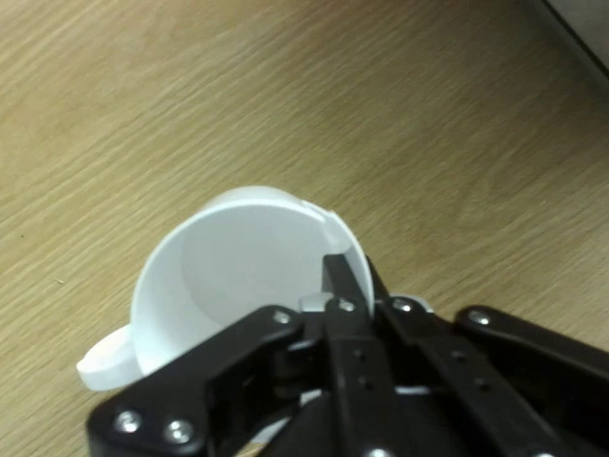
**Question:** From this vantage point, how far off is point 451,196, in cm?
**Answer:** 27.8

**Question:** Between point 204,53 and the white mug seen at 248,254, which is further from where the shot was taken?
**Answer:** point 204,53

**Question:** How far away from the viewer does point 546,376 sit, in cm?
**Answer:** 11.0

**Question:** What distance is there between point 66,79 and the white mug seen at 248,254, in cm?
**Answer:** 16.5

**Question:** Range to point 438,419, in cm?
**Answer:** 9.1

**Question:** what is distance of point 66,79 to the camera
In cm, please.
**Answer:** 25.8

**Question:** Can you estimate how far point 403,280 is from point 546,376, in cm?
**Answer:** 16.2

